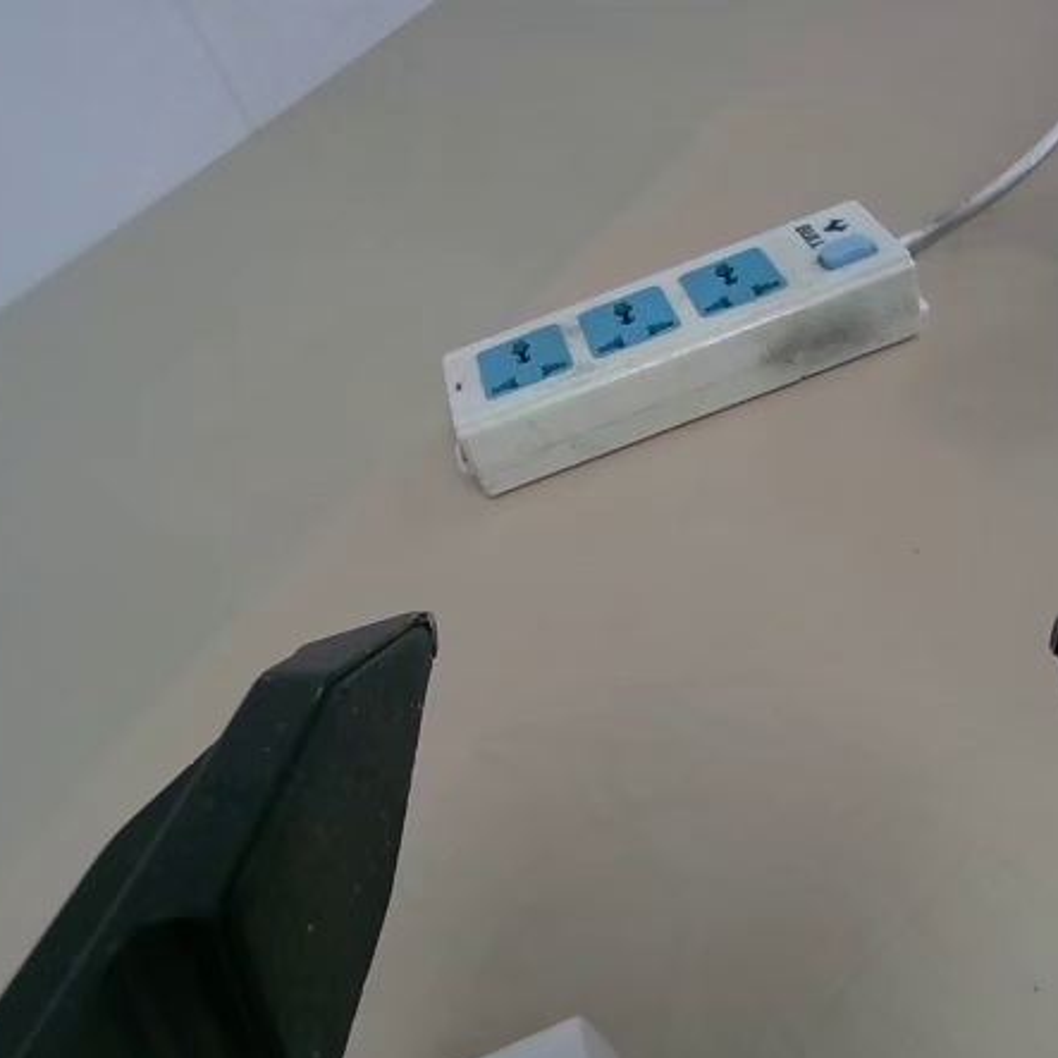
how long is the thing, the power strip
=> 170 millimeters
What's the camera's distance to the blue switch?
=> 331 millimeters
